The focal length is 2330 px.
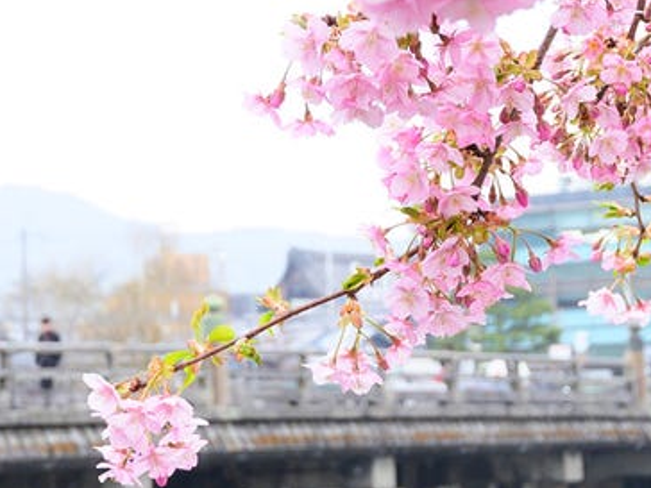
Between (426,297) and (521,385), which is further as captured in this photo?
(521,385)

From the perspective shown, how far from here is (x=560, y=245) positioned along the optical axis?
13.9 feet

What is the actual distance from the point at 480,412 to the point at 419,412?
49.1 inches

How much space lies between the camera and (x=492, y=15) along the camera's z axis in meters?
2.77

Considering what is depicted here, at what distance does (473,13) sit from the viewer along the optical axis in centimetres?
276

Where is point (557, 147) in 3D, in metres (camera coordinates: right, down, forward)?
(0.44, -0.18, 4.41)

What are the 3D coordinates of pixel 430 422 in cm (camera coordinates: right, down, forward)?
(110, 187, 2445)

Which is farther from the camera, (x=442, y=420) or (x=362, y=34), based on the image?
(x=442, y=420)

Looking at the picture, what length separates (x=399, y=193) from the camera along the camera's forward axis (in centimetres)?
395

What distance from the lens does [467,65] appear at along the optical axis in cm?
380

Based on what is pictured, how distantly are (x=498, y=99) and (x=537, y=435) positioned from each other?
22606mm

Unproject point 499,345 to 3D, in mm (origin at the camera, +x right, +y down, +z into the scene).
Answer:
(3442, 2009, 46027)

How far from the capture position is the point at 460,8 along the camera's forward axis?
8.97ft

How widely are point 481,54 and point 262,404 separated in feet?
58.8

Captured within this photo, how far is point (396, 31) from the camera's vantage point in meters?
3.41

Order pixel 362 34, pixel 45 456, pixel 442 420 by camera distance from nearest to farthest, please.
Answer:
1. pixel 362 34
2. pixel 45 456
3. pixel 442 420

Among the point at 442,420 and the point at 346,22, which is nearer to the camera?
the point at 346,22

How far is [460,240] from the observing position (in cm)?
389

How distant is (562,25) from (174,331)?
73.2 meters

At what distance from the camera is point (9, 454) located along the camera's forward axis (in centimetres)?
1854

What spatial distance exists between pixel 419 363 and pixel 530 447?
719 cm

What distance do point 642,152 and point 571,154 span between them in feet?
0.46

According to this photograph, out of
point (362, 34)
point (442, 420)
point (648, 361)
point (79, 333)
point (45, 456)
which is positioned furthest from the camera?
point (79, 333)
